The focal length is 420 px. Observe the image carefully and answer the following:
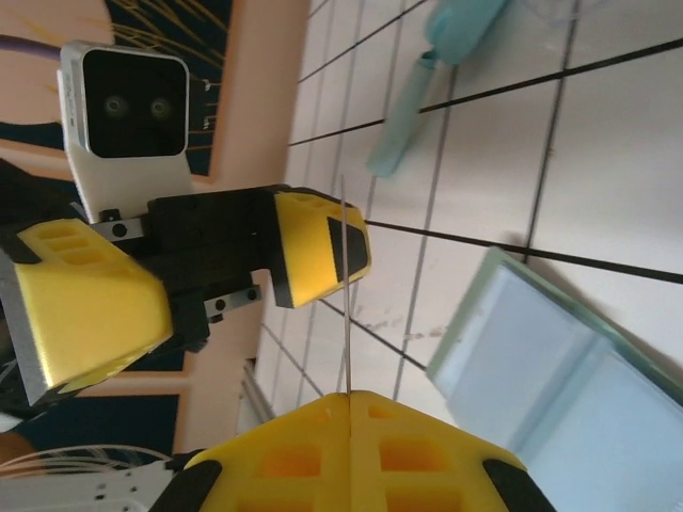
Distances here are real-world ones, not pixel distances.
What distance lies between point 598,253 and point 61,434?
31.89 inches

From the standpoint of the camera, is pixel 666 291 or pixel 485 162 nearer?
pixel 666 291

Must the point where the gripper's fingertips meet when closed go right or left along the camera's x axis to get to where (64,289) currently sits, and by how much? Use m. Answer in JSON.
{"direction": "left", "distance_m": 0.073}

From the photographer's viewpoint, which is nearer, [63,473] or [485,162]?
[485,162]

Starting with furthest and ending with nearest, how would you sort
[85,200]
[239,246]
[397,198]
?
[397,198], [239,246], [85,200]

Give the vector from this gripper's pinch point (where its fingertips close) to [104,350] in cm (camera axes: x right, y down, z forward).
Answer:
(-6.4, -1.1, 1.7)

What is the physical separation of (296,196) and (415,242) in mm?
162

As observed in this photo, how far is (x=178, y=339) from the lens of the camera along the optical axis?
194mm

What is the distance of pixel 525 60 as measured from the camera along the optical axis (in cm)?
25.6

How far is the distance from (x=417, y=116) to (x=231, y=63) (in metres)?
0.47

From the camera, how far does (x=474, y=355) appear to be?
0.26 meters

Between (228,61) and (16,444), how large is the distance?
679mm

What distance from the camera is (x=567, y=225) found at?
220 millimetres

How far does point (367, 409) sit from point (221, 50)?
741mm

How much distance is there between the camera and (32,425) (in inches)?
26.24

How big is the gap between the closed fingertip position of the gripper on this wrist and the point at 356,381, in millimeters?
324

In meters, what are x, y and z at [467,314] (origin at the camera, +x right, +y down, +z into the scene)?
(0.079, 0.033, 0.263)

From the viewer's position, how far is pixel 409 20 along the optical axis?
1.266 ft

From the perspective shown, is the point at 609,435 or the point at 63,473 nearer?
the point at 609,435

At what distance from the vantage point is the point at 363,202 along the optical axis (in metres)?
0.43

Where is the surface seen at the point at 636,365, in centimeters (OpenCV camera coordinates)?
(12.3, 4.4, 17.4)

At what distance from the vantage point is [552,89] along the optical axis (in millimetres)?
237

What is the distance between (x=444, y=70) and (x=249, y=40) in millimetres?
491

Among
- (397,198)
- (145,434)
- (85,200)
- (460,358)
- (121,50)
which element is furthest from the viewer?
(145,434)

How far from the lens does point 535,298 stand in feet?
0.73

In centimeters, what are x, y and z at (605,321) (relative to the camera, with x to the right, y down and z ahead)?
(12.3, 2.8, 19.4)

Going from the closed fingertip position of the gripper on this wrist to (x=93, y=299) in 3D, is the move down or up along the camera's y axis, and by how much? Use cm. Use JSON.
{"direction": "up", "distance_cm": 2.4}
